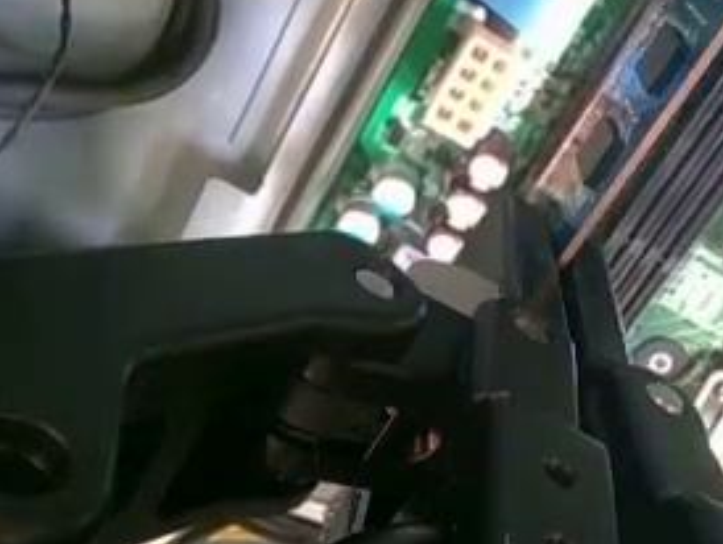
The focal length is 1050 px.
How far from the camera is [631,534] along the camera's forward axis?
10.1 cm

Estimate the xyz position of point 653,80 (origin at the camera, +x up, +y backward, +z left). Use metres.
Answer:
(0.035, -0.186, -0.053)

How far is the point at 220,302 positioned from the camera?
0.316ft

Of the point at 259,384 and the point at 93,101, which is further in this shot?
the point at 93,101

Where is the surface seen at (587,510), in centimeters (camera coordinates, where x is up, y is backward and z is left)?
(-2.0, -8.7, -1.9)

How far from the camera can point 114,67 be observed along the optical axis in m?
0.215

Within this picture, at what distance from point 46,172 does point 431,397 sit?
0.140 metres

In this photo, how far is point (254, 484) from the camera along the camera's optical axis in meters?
0.106

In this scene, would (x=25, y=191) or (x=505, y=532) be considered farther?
(x=25, y=191)

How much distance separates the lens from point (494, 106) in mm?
188

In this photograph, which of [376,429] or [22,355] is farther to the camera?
[376,429]

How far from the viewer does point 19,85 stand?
20.7 cm

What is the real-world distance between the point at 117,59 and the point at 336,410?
0.128 metres

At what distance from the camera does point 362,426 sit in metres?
0.112

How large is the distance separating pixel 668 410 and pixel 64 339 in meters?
0.070

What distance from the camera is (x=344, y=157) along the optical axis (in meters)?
0.205

